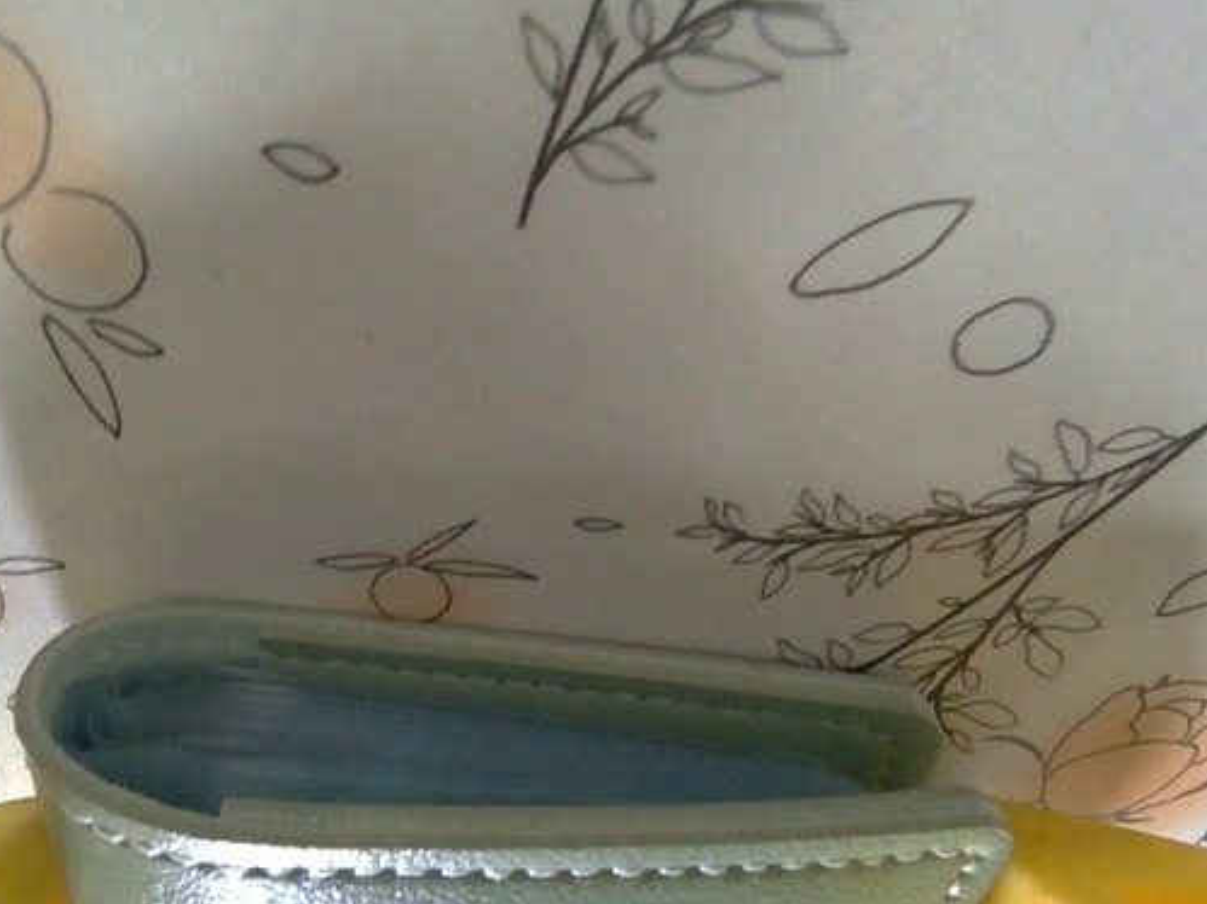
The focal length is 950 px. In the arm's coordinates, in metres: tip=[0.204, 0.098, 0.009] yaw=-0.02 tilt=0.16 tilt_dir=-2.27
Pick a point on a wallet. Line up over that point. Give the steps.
Wallet: at (356, 837)
Going straight down, the gripper lands at: (490, 839)
Error right in the picture ~ -0.008 m
Error up in the picture ~ 0.023 m
Picture right, in the arm's axes = (cos(yaw), sin(yaw)) = (cos(-0.02), sin(-0.02)) = (1.000, -0.020)
Picture up, in the arm's axes = (-sin(yaw), cos(yaw)) = (0.020, 1.000)
Move = error right * picture right + error up * picture up = -0.008 * (1.000, -0.020) + 0.023 * (0.020, 1.000) = (-0.008, 0.023) m
Target = tip + move = (0.204, 0.098) + (-0.008, 0.023) = (0.196, 0.121) m
Distance to move = sqrt((-0.008)**2 + 0.023**2) = 0.024 m
Lined up already (within 0.02 m)? 0.024 >= 0.02, so no
